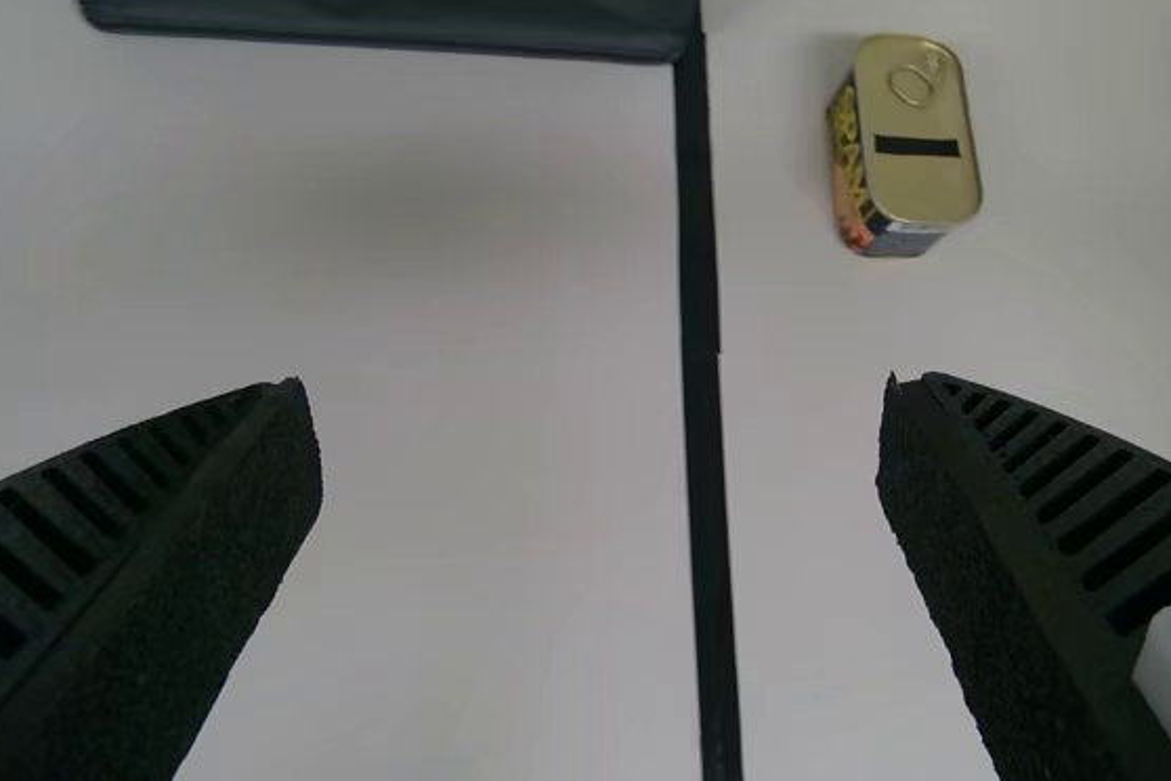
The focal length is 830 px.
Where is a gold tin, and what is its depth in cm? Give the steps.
Pixel: (905, 164)
Opposite edges: (896, 37), (911, 254)
Size in pixels = √((911 - 896)² + (254 - 37)²) = 218 px
Physical size ≈ 10.7 cm
Depth = focal length × physical size / size in pixels = 830 × 10.7 / 218 = 40.7 cm
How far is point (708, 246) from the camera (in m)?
0.406
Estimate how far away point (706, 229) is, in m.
0.408
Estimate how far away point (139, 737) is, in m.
0.074
